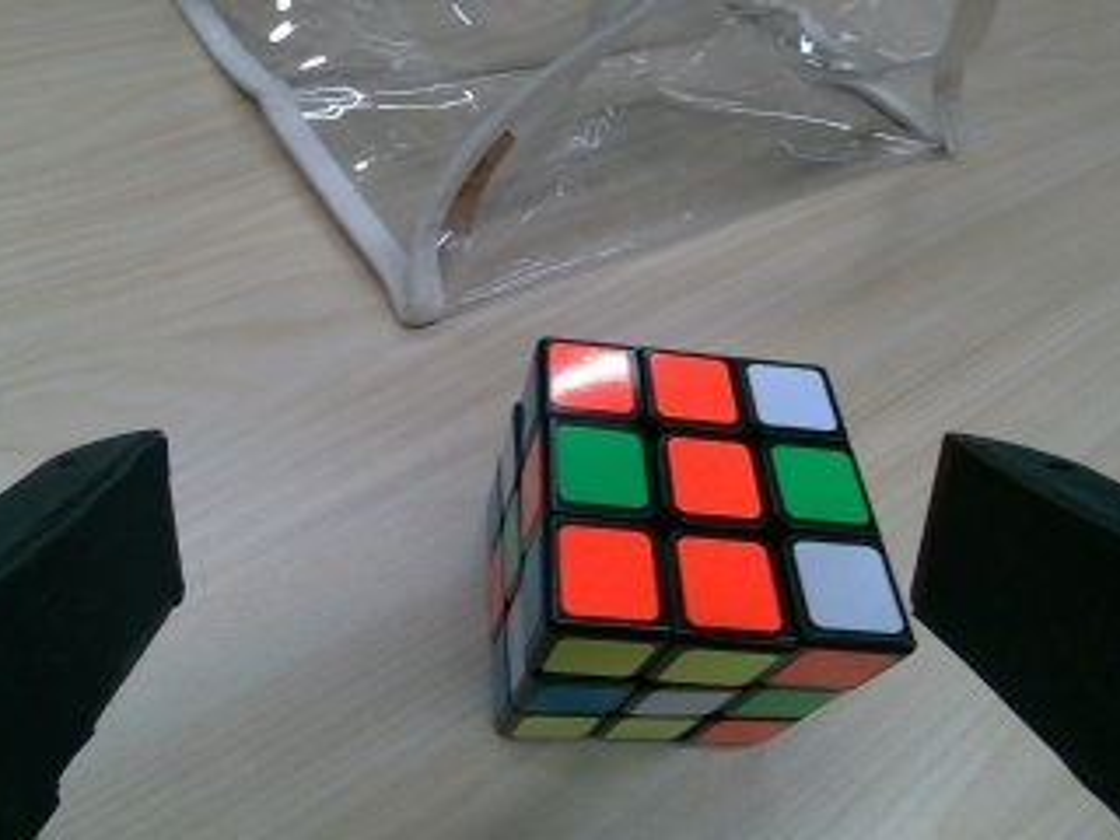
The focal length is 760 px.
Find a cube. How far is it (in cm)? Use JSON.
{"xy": [687, 533], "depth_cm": 12.0}
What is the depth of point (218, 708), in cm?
14.9
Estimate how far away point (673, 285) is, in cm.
23.9
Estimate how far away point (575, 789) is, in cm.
14.9
